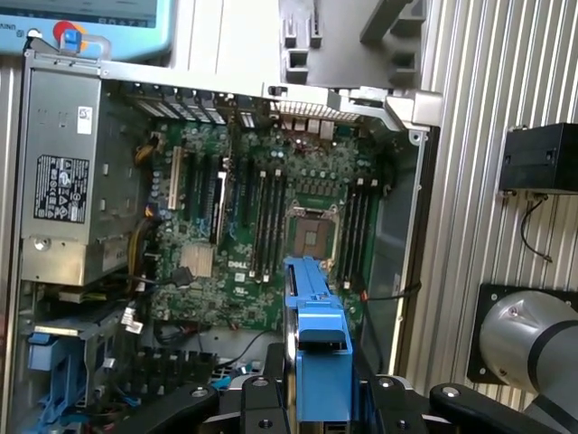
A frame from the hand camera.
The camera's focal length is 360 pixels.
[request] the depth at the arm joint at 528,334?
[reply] 48.3 cm
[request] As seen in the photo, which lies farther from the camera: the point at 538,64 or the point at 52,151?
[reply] the point at 538,64
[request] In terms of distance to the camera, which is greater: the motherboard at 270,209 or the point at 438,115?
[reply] the motherboard at 270,209
